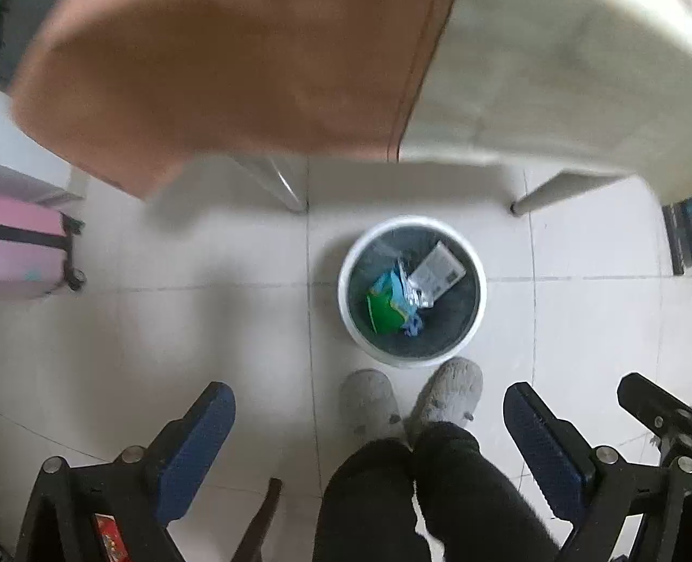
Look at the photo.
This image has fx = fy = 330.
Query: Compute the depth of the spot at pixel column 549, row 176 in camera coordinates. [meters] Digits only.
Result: 0.806
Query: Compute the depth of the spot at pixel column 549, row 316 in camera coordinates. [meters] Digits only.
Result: 0.789
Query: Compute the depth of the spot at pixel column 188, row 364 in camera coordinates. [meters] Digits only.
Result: 0.814
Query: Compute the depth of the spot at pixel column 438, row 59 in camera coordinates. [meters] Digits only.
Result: 0.198
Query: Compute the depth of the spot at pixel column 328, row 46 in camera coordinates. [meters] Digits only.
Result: 0.188
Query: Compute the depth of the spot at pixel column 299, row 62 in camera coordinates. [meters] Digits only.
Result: 0.203
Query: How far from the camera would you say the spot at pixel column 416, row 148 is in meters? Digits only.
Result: 0.349
